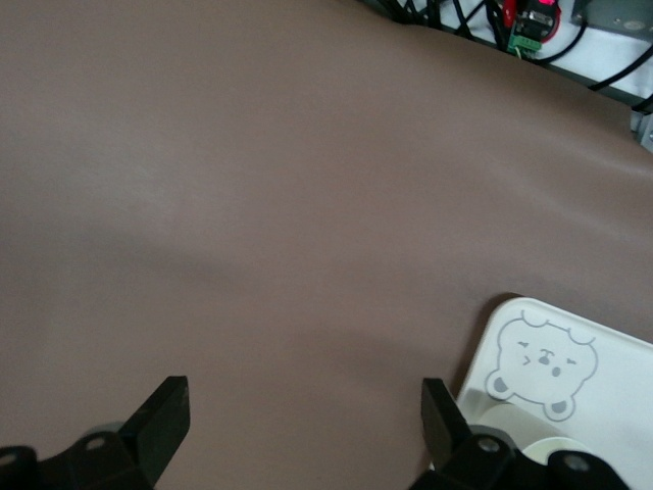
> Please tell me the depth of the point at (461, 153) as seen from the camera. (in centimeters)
about 37.0 cm
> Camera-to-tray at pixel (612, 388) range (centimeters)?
about 38.0 cm
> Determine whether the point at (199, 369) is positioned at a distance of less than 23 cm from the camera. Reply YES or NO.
NO
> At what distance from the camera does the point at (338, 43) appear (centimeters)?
about 36.2 cm
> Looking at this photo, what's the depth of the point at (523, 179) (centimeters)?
about 37.3 cm
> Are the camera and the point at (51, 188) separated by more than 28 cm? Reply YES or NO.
YES
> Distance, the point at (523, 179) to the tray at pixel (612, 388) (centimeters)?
about 22.1 cm
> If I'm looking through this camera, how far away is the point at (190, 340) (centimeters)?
about 36.7 cm
